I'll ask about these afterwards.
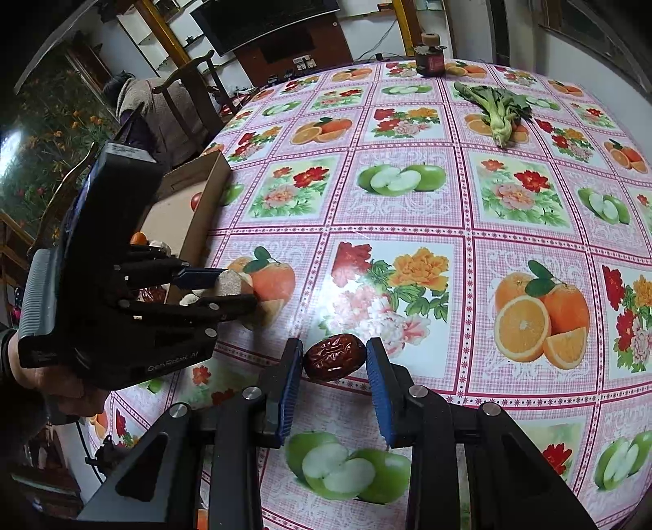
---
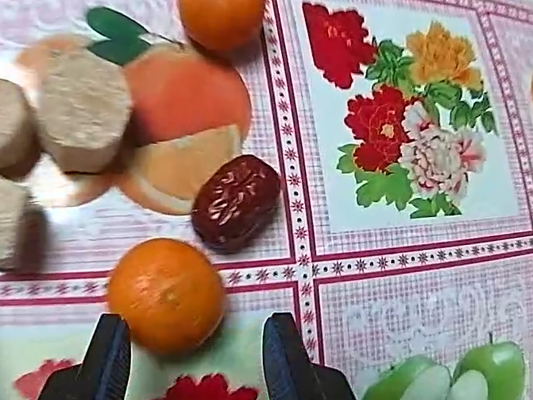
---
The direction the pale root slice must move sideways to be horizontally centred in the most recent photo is right.
